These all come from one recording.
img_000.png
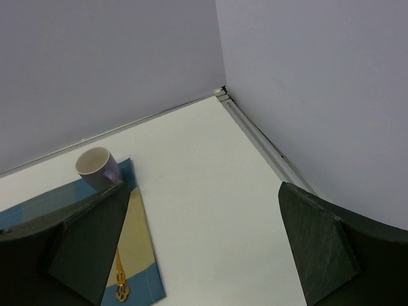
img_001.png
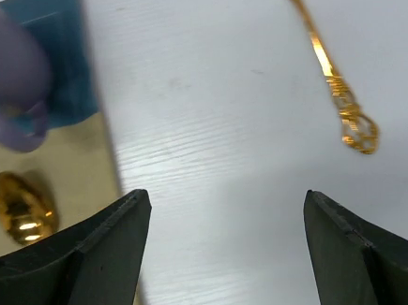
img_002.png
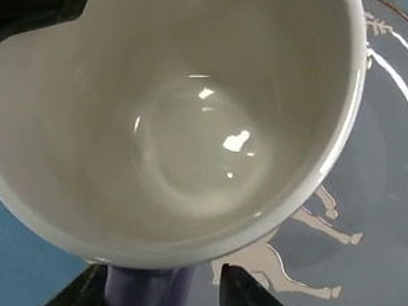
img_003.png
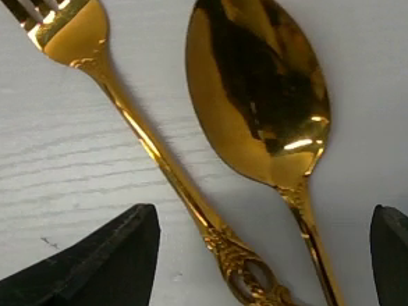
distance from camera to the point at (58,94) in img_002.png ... 13.8 cm
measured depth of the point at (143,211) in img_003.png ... 14.0 cm
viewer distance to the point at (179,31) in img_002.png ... 15.7 cm
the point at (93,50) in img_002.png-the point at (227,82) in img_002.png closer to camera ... The point at (93,50) in img_002.png
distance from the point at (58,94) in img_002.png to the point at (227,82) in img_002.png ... 5.8 cm
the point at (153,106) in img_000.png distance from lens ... 80.4 cm
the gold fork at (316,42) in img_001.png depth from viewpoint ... 27.2 cm
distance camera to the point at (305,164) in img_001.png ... 27.2 cm
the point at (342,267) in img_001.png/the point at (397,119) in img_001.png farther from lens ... The point at (397,119) in img_001.png
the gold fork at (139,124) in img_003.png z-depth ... 18.8 cm
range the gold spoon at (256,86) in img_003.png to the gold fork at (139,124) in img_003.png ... 4.4 cm
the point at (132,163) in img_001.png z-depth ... 28.8 cm
